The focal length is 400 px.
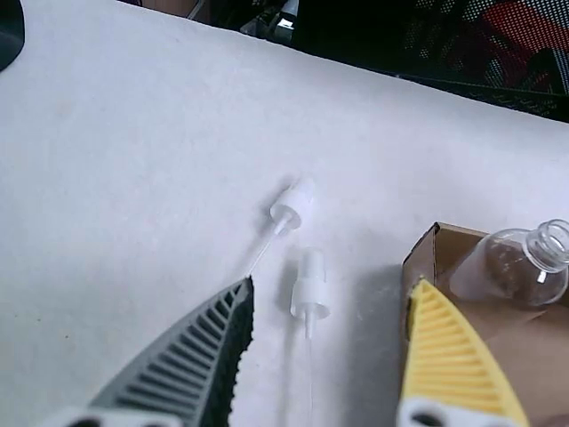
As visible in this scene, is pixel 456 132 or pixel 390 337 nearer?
pixel 390 337

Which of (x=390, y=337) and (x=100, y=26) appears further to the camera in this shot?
(x=100, y=26)

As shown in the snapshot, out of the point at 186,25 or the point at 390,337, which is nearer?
the point at 390,337

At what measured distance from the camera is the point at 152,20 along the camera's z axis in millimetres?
353

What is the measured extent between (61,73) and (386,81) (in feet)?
0.873

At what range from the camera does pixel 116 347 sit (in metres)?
0.208

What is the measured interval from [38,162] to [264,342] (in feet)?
0.591

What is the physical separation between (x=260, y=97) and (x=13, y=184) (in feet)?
0.597

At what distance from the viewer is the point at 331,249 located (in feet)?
0.852

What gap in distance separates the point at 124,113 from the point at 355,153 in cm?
17.1

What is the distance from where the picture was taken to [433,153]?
315mm

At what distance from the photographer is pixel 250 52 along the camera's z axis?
13.90 inches

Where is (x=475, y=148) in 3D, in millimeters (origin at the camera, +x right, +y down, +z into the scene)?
(159, -50, 326)

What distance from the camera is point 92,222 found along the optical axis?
0.241 m

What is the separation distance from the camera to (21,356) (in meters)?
0.199

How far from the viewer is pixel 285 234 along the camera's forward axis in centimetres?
26.0

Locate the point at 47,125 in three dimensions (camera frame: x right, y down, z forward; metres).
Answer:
(-0.154, -0.057, 0.272)

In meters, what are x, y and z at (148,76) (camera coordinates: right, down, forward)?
(-0.099, -0.104, 0.313)

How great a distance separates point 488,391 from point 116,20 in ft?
1.219

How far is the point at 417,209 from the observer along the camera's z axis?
288mm

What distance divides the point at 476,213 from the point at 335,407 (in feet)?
0.567
